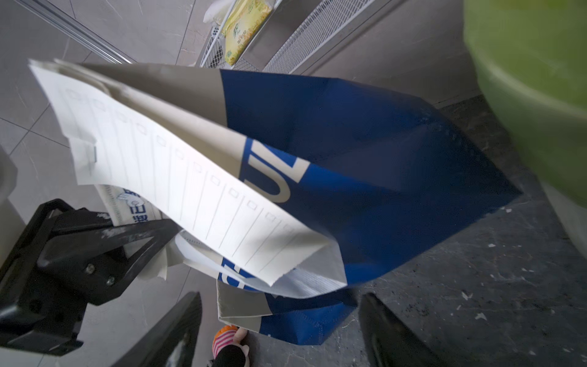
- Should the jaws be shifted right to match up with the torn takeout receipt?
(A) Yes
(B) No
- (B) No
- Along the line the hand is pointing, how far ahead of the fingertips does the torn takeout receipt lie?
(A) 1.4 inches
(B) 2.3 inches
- (A) 1.4 inches
